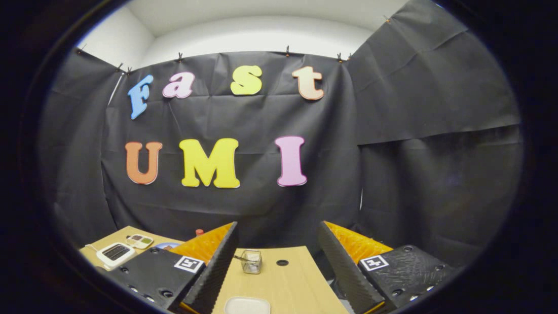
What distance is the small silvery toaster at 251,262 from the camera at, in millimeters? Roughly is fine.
515 millimetres

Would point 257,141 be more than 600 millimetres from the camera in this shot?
yes

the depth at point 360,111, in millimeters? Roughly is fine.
842 millimetres

